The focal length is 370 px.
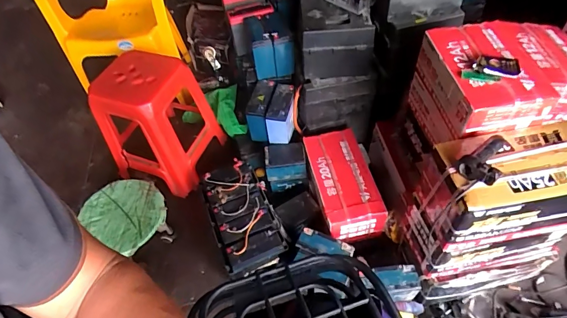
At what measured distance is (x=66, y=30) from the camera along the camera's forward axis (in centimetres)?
153.4

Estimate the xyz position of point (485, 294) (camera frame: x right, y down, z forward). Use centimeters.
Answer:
(64.3, 43.2, 116.8)

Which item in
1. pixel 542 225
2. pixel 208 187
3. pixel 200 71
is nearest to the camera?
pixel 542 225

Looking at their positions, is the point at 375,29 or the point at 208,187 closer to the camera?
the point at 375,29

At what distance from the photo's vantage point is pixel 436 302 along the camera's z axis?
1.166m

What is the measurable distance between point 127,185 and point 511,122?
1.254m

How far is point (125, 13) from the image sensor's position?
5.474ft

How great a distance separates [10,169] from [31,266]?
0.065 m

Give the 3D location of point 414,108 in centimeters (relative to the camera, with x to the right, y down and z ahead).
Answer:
(41.4, -16.1, 115.7)

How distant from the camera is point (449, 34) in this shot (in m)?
1.004

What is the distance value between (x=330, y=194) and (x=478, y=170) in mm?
558

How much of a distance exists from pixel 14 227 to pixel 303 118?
4.042 ft

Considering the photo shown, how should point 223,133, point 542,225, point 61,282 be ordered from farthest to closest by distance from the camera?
point 223,133
point 542,225
point 61,282

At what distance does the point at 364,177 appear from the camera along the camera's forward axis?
130.9 cm

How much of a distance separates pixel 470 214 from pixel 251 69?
3.235ft

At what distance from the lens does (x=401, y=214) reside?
1.212 m

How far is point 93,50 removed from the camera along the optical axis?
1.496 metres

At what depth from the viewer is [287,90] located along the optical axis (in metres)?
1.378

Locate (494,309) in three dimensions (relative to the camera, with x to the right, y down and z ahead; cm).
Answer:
(66.7, 47.6, 115.7)

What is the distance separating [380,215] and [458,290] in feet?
1.015

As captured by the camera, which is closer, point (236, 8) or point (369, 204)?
point (369, 204)

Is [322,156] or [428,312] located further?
[322,156]

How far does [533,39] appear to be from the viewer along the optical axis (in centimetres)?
107.5
